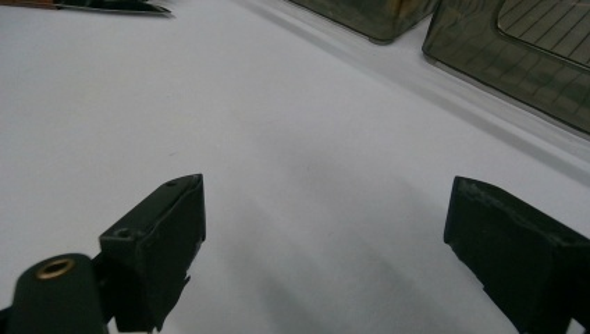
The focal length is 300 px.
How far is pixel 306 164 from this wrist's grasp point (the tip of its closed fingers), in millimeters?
41

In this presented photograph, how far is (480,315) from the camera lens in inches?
4.28

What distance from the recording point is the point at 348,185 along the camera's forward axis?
144 millimetres

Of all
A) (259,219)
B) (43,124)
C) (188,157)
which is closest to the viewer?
(259,219)

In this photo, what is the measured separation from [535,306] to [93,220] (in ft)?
0.54

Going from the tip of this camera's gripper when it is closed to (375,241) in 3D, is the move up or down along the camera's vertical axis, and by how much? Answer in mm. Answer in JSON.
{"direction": "down", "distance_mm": 25}

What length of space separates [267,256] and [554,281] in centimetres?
9.2

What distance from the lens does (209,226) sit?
13.6cm

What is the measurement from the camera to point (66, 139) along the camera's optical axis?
172mm

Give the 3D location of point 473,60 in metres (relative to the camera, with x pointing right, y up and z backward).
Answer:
(0.103, 0.061, -0.173)

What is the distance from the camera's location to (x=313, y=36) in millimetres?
219

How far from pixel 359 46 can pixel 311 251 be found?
0.15 m

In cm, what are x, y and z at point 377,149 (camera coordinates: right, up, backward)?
(4.3, 0.9, -15.6)

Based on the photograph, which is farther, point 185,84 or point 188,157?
point 185,84

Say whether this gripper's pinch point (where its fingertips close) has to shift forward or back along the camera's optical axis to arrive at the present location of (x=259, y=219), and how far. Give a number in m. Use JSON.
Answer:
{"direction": "forward", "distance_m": 0.024}

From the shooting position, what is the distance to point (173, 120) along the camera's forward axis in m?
0.18

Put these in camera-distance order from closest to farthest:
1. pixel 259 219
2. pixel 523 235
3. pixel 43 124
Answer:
pixel 523 235 < pixel 259 219 < pixel 43 124

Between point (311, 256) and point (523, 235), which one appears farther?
point (311, 256)

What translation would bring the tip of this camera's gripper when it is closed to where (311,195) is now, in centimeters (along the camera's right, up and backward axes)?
(-0.1, -0.7, -3.0)

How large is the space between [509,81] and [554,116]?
29 millimetres

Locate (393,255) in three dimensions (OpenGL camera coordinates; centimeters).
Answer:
(4.0, -3.6, -12.3)

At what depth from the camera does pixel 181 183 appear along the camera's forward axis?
8.3 centimetres

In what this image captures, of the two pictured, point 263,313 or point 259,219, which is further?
point 259,219

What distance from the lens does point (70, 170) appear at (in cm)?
15.8

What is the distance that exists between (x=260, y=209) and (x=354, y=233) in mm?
43

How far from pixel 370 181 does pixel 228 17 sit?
0.602ft

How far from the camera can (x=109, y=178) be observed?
15.4 cm
